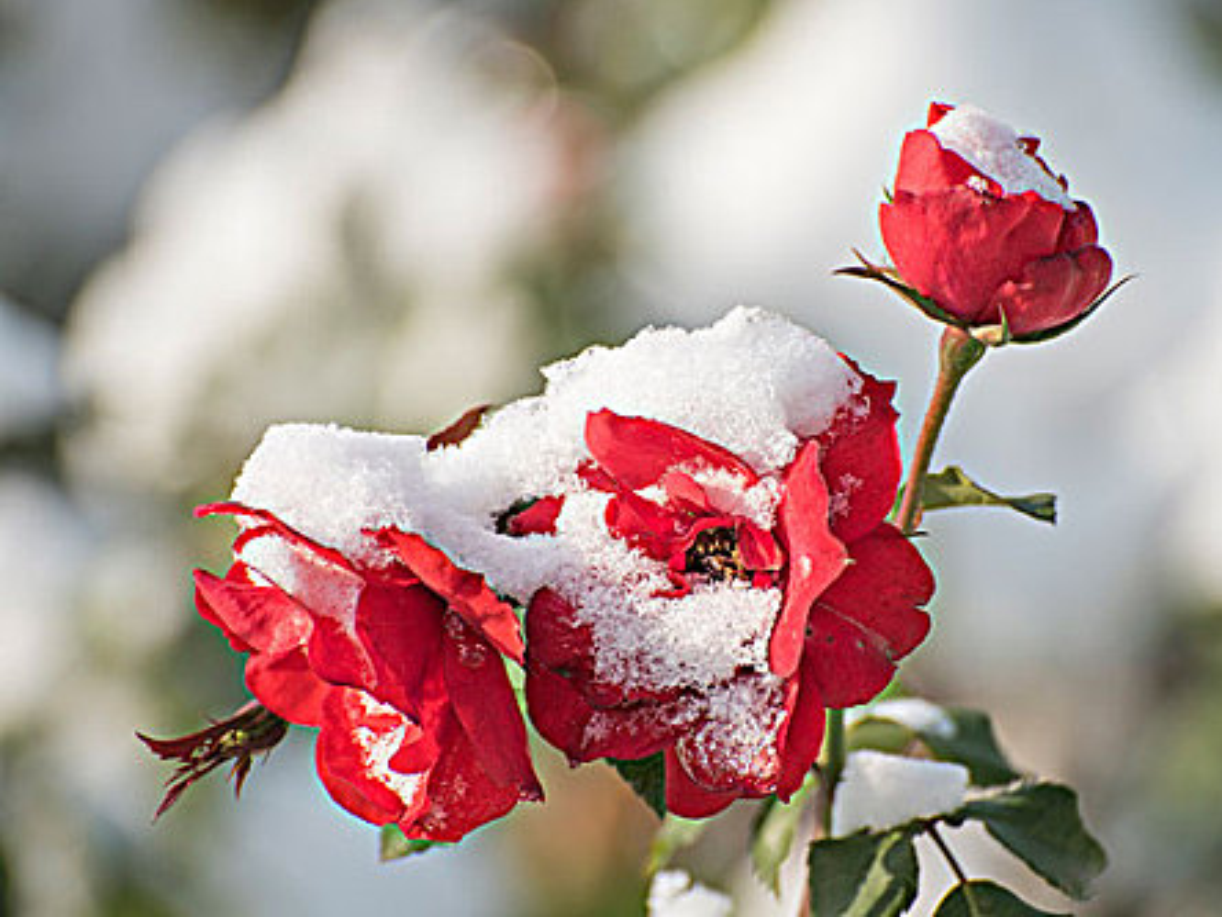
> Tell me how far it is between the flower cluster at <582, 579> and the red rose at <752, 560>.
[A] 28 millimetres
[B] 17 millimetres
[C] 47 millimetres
[A]
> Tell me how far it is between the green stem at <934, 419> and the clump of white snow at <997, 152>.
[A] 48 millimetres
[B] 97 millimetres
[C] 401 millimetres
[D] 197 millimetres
[A]
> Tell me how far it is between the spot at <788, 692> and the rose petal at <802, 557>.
23 millimetres
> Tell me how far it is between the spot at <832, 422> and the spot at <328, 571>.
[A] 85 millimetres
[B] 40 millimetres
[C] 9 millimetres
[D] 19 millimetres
[A]
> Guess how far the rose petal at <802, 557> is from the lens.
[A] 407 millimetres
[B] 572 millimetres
[A]
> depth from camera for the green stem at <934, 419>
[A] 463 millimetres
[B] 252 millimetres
[A]
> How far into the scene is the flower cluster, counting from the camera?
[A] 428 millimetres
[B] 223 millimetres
[A]
